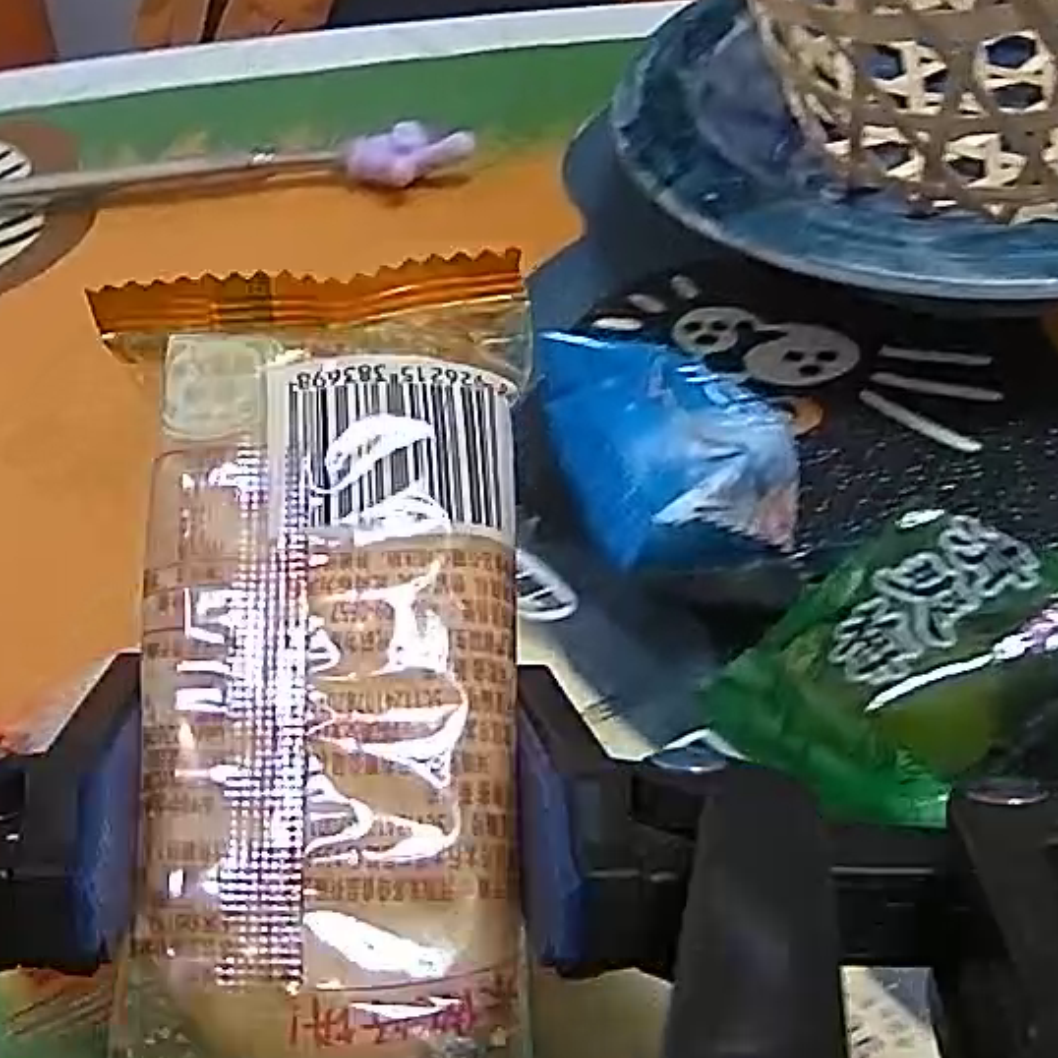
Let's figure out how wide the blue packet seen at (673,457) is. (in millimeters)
37 mm
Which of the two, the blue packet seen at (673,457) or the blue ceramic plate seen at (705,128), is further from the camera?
the blue ceramic plate
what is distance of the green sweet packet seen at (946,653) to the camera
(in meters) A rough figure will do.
0.16 m
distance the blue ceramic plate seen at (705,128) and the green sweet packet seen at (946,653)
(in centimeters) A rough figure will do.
15 cm
